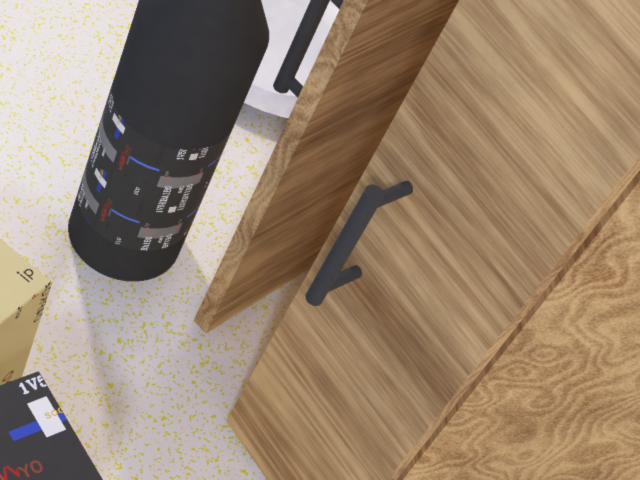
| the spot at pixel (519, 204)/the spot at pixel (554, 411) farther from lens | the spot at pixel (554, 411) |
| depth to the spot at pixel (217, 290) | 1.01 metres |
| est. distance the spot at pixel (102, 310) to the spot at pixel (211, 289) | 0.08 metres |
